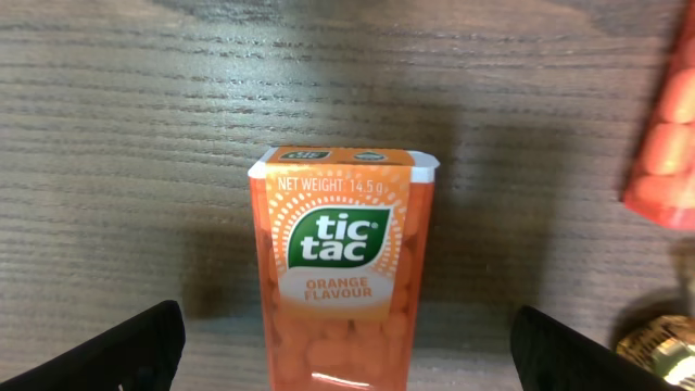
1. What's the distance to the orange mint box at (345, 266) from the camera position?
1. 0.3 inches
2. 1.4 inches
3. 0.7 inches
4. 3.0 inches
4.
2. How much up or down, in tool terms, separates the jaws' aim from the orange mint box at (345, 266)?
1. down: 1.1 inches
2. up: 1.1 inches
2.
